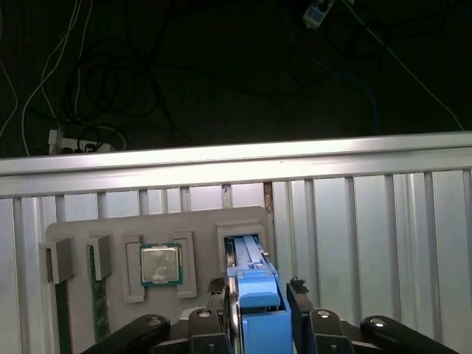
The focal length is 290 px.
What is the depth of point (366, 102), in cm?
112.3
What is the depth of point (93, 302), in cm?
24.4
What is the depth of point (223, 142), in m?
1.10
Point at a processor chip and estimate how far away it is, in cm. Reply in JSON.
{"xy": [161, 267], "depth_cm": 25.7}
